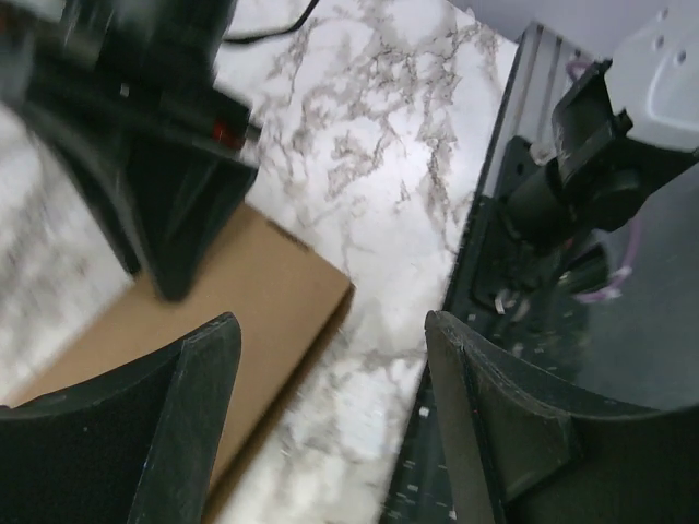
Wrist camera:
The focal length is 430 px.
From the fingertips, how far forward (along the gripper axis) is the cardboard box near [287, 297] in inches? -> It's 2.3 inches.
Left or right: where is the cardboard box relative to the jaws? -> Should be left.
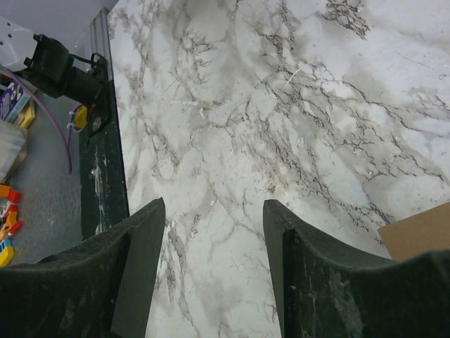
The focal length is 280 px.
Left or right: where is the cardboard box near [422, 232] relative to the jaws? -> Should be right.
